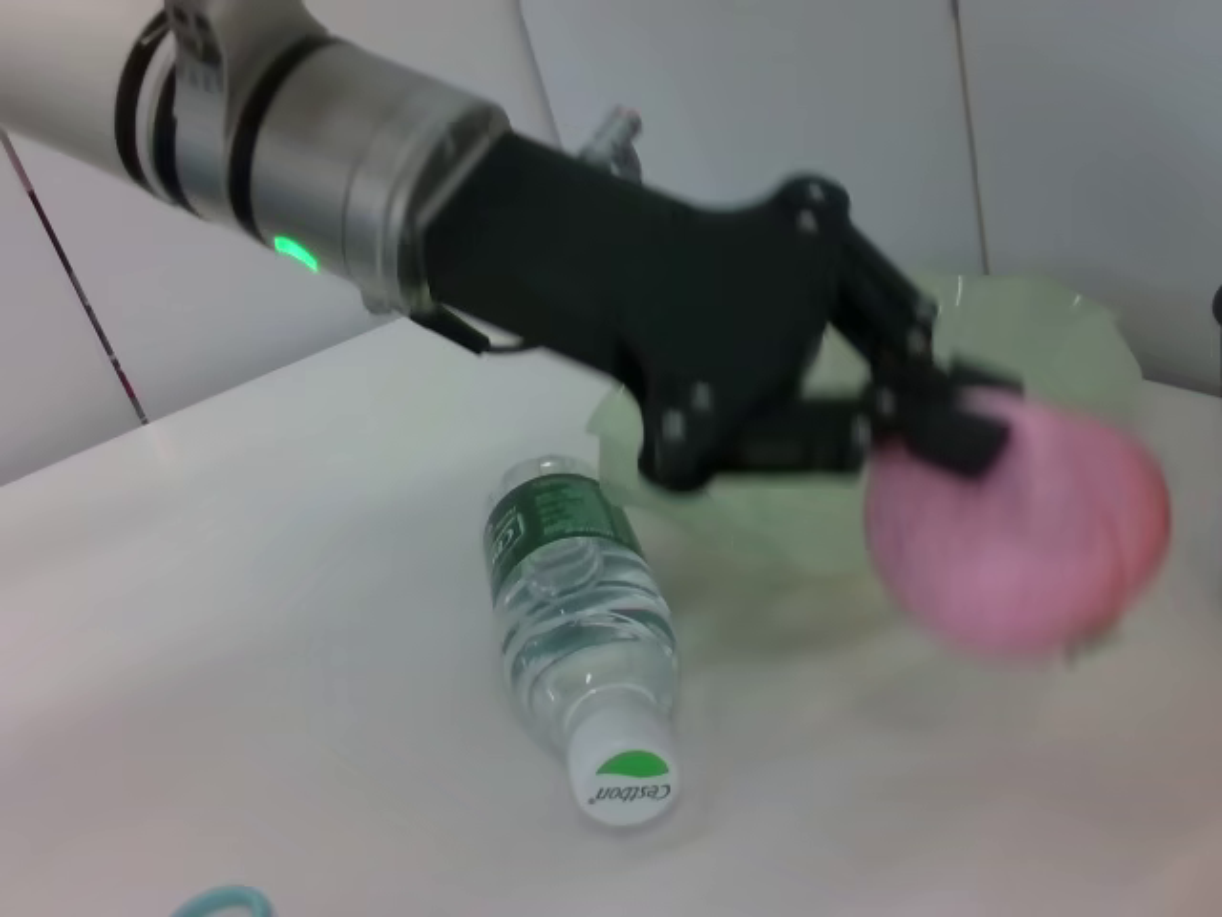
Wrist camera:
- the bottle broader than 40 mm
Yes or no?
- Yes.
